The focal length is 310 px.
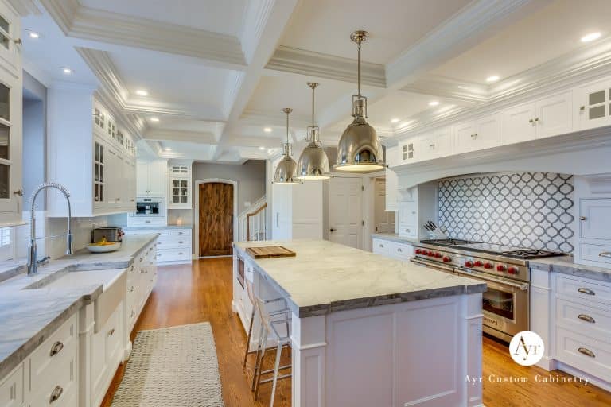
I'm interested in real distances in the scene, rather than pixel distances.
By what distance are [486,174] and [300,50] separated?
2.72 meters

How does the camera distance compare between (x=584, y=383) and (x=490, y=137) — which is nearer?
(x=584, y=383)

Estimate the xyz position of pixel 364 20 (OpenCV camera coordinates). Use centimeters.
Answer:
(36, -113, 189)

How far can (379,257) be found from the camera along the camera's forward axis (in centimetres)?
271

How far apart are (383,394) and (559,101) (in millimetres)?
2620

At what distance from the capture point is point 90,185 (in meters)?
2.67

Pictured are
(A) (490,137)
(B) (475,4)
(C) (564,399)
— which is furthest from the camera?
(A) (490,137)

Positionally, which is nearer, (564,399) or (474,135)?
(564,399)

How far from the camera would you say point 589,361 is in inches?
90.5

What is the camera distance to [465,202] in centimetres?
400

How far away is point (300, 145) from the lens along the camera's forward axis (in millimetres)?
4902

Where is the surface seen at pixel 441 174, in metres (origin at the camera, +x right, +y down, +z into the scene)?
(1.64, -0.35, 3.72)

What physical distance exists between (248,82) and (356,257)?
175 centimetres

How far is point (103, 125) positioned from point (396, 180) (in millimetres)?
3802

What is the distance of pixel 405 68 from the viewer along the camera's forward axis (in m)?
2.37

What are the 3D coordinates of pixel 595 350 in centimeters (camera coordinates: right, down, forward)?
(213, 109, 227)

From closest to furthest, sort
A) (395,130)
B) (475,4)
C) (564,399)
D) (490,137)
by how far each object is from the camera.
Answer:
(475,4) < (564,399) < (490,137) < (395,130)

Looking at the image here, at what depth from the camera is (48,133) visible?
2580 mm

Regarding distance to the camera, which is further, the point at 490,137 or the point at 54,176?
the point at 490,137

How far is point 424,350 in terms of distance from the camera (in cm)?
183

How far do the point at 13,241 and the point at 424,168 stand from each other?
4136mm

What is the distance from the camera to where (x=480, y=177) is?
3.77 metres

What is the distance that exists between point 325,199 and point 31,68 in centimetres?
484
